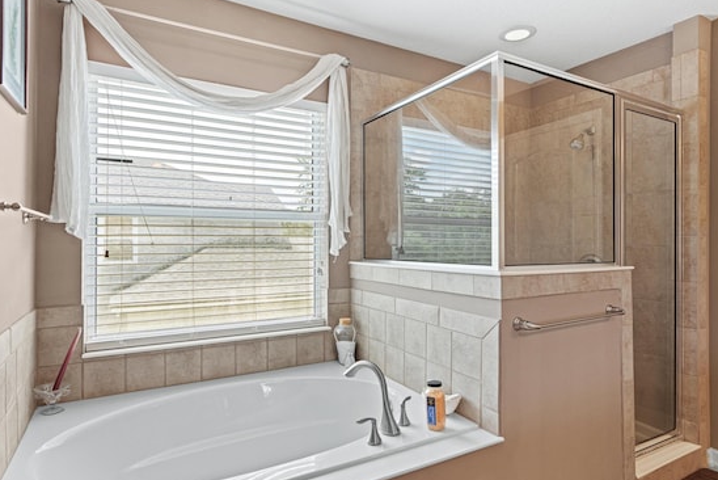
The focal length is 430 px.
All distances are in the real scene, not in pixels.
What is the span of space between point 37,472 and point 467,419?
157 cm

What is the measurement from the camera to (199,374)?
7.31 ft

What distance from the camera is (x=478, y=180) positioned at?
1.94m

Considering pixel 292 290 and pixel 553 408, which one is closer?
pixel 553 408

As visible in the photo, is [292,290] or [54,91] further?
[292,290]

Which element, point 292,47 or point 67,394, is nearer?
point 67,394

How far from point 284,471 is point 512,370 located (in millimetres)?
946

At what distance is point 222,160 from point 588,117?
1901 millimetres

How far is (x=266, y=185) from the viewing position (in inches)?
95.6

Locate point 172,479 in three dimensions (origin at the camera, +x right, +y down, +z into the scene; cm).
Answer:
(-82, 105, 189)

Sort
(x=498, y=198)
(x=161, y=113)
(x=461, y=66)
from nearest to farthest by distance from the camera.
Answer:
(x=498, y=198) → (x=161, y=113) → (x=461, y=66)

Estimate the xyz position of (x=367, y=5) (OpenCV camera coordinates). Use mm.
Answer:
(46, -1258, 2346)

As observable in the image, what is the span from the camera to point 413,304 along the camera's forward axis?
7.04 feet

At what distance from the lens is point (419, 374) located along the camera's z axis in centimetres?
211

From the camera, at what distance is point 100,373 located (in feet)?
6.62

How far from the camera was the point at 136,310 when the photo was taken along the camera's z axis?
84.0 inches

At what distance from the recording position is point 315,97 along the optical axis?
255cm

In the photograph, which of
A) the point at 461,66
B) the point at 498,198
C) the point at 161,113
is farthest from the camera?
the point at 461,66

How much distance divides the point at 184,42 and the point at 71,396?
177 centimetres

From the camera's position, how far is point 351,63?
2.65 metres

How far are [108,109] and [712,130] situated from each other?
10.6 ft

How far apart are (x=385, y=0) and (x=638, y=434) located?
265cm

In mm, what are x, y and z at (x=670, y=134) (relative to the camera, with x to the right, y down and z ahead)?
(1768, -599, 2464)
